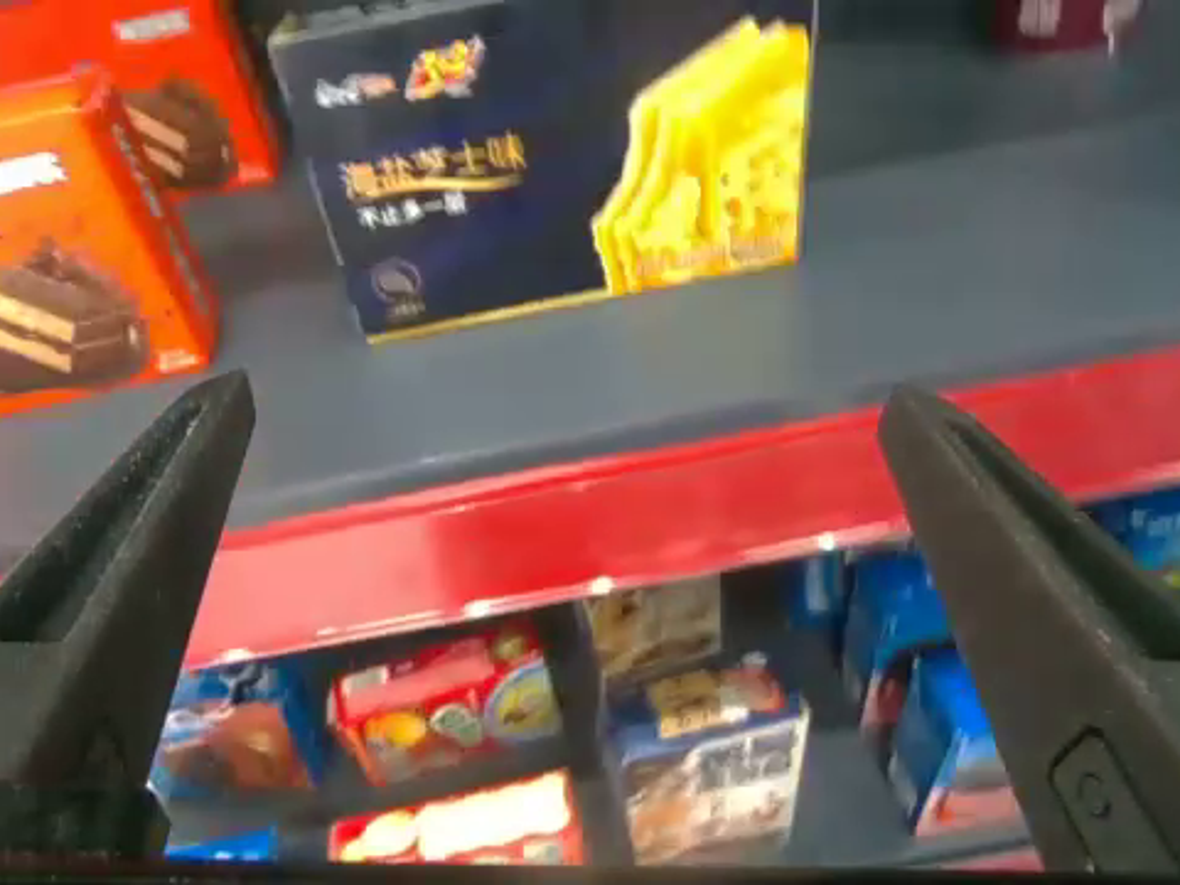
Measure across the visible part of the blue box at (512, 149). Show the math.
Real size ≈ 15.8 cm
Edge pixels: (311, 181), (809, 104)
Size in the image = √((809 − 311)² + (181 − 104)²) = 504 px
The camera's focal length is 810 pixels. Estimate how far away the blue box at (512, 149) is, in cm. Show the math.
Distance = focal length × real size / size in the image = 810 × 15.8 / 504 = 25.4 cm
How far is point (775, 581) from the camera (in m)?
0.64
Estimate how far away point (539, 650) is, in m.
0.57
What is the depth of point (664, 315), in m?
0.27
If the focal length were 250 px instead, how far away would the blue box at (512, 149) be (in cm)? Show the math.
Distance = focal length × real size / size in the image = 250 × 15.8 / 504 = 7.8 cm
